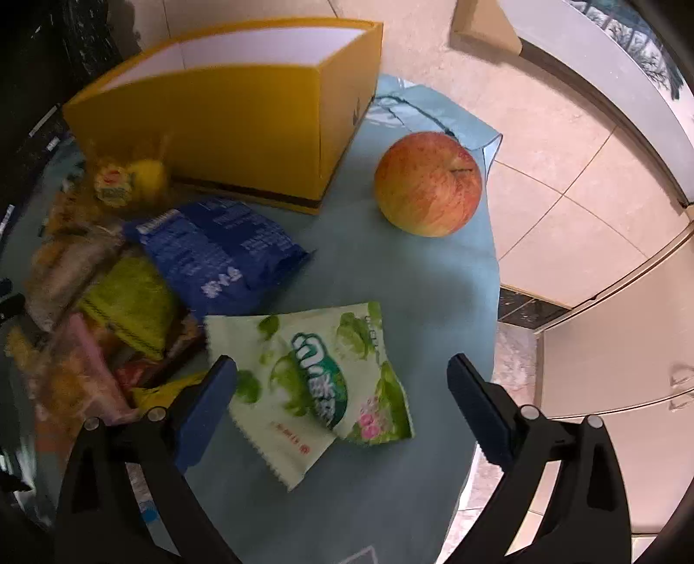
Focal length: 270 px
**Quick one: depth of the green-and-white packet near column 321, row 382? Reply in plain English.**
I'd estimate 4.8 in.

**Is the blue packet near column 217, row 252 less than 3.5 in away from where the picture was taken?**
no

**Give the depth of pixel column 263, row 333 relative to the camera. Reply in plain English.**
The camera is 4.9 in from pixel column 263, row 333.

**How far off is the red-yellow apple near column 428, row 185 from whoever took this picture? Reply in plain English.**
Approximately 5.9 in.

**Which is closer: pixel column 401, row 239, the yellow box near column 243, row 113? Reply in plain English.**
That would be the yellow box near column 243, row 113.

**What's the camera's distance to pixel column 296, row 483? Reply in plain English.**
Close to 3.4 in.

